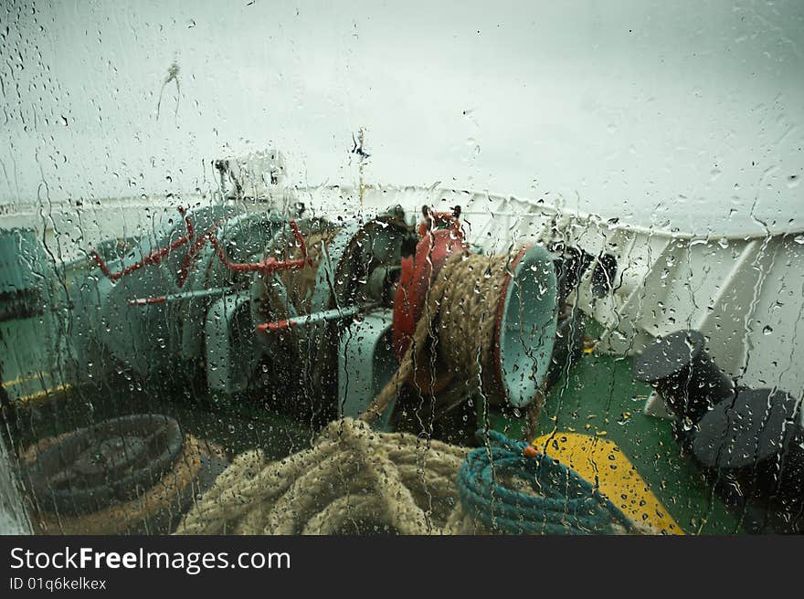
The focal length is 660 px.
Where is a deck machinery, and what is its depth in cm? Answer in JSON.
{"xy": [290, 306], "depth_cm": 311.3}
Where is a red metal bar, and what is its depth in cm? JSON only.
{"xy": [246, 266], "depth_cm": 322.1}
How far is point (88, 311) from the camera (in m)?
3.272
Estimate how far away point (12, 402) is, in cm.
329.7
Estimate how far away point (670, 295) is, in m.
2.565
